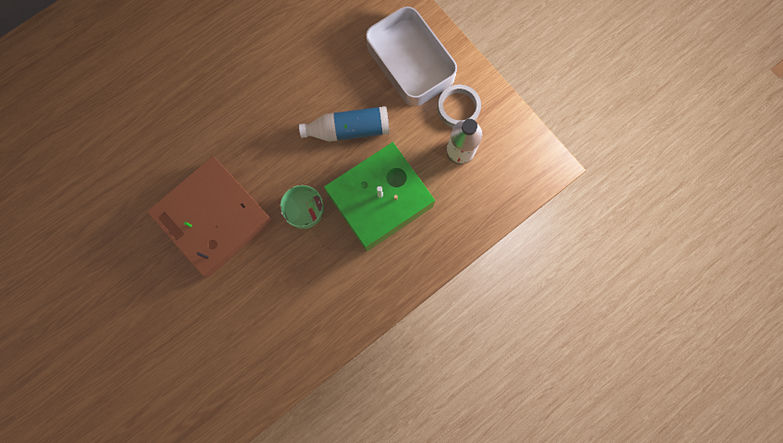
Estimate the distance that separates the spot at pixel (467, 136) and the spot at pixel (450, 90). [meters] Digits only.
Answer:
0.188
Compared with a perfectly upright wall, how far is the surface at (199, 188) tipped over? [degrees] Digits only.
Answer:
90
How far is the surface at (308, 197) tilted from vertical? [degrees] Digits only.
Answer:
90
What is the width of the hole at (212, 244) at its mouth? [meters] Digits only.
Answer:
0.021
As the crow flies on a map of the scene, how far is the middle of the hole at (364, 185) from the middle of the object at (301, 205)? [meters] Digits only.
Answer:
0.140
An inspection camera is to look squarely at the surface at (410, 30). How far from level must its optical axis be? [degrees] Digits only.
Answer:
90
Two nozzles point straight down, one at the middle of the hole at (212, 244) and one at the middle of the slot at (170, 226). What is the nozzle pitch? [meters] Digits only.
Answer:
0.099
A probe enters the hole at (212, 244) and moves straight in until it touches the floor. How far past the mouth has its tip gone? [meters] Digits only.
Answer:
0.006
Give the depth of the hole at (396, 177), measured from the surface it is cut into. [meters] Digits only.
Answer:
0.023
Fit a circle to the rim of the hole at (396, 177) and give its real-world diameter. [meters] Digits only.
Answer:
0.043
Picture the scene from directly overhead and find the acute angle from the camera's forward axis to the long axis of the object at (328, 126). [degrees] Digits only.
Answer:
82
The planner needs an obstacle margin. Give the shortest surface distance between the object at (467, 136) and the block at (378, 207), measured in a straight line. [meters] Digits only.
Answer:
0.093
